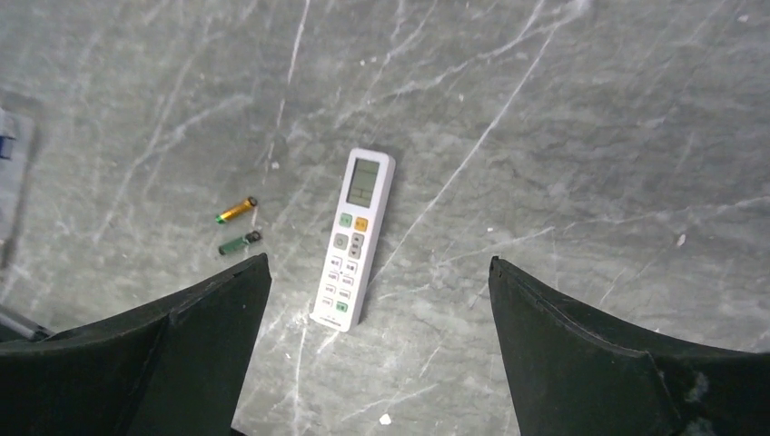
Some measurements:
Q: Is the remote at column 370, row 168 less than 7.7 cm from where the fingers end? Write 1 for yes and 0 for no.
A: 0
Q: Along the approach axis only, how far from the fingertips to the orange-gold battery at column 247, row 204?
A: About 16.2 cm
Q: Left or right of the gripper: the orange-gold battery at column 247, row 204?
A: Left
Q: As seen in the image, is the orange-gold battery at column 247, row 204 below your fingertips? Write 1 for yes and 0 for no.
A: 0
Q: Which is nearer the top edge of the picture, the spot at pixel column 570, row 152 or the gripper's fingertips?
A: The spot at pixel column 570, row 152
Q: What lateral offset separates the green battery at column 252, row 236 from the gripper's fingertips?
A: Left: 12.4 cm
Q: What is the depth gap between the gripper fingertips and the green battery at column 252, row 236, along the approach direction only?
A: About 13.9 cm
